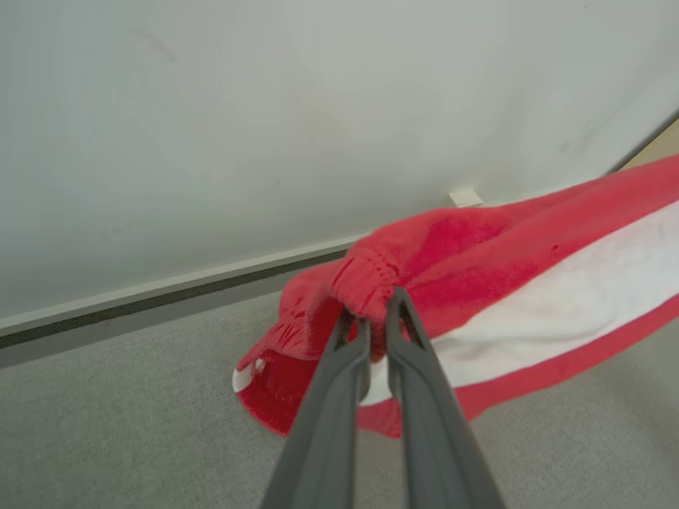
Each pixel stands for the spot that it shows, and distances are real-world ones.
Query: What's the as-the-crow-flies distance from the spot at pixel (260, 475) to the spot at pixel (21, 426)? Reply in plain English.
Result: Straight line: 13.1 centimeters.
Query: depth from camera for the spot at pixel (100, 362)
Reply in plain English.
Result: Close to 22.1 centimeters.
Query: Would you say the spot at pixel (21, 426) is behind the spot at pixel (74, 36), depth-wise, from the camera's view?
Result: nope
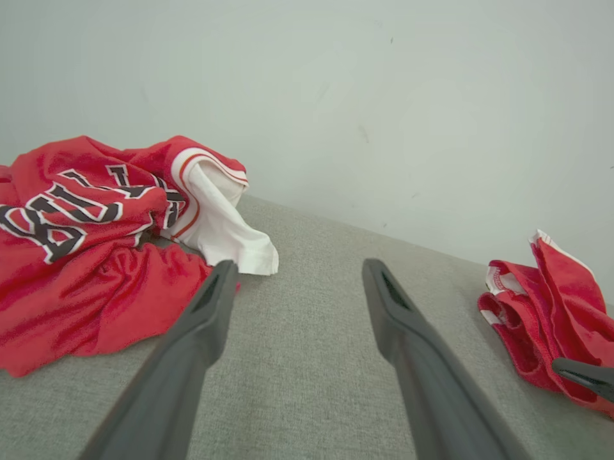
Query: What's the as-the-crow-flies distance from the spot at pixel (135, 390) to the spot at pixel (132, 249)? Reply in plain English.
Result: Straight line: 16.2 centimeters.
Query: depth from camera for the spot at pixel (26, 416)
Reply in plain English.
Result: Close to 13.3 centimeters.
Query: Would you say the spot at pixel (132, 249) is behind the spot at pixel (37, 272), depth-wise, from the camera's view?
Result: yep
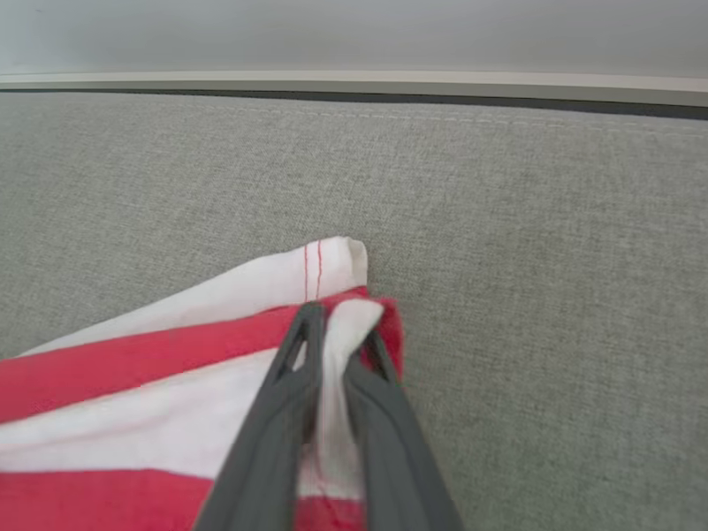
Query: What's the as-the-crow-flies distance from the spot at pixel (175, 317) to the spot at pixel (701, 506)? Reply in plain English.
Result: Straight line: 15.9 centimeters.
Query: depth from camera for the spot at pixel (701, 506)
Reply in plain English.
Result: Close to 9.1 centimeters.
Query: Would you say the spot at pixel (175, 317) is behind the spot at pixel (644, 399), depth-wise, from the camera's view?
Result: yep
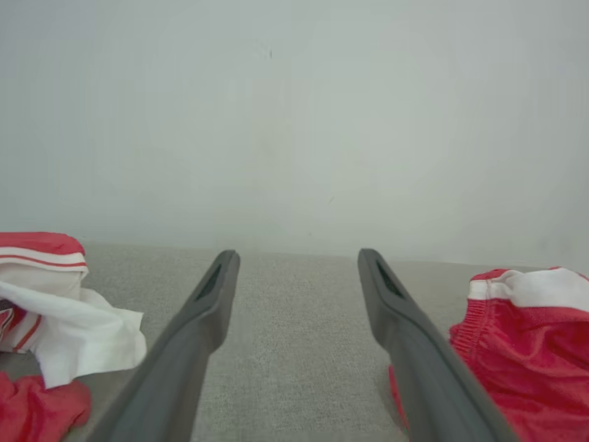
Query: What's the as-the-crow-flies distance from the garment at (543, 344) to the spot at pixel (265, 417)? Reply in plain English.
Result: Straight line: 18.5 centimeters.
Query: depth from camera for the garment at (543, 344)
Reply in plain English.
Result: Close to 18.1 centimeters.
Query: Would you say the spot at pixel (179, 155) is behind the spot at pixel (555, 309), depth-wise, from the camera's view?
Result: yep
